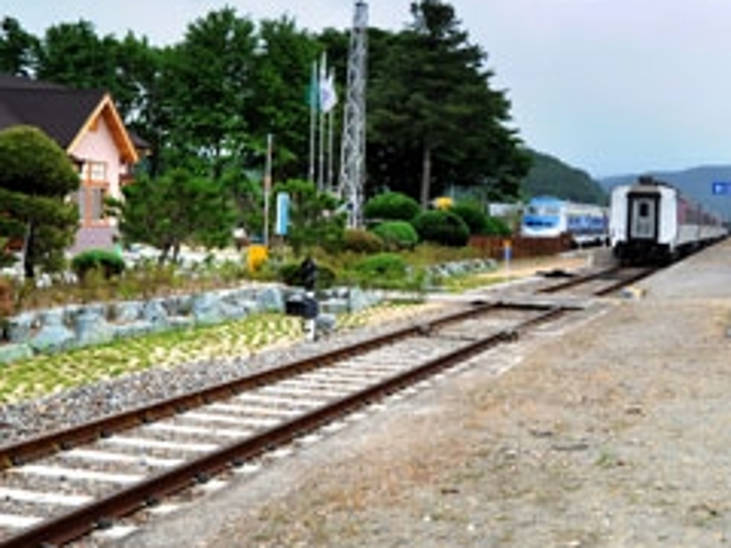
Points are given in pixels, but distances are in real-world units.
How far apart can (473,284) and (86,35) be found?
162 ft

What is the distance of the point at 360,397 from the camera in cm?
1059

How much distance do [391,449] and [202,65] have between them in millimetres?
58435

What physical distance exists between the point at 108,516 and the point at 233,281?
1394 cm

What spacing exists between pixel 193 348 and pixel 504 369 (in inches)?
175

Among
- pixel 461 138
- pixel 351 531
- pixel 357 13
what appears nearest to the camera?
pixel 351 531

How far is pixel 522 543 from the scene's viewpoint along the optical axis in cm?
606

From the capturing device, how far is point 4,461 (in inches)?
307

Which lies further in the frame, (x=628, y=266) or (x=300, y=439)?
(x=628, y=266)

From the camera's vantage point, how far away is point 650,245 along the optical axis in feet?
146

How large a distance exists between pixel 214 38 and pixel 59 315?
5362 cm

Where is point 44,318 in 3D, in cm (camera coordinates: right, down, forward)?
(-418, 55, 1433)

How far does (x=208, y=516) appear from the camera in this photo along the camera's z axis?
6.81 m

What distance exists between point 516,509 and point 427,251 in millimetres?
26877

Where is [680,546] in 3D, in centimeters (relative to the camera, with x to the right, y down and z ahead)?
(180, 155, 588)

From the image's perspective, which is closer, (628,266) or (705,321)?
(705,321)

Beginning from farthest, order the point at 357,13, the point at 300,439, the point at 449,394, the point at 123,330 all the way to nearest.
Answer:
the point at 357,13, the point at 123,330, the point at 449,394, the point at 300,439

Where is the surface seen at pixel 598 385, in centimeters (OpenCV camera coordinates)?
(263, 124, 1158)

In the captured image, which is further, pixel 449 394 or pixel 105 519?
pixel 449 394

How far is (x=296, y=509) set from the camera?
6884 millimetres

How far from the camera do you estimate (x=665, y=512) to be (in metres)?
6.53

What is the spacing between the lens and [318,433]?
30.6 ft

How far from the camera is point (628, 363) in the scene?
13.3m
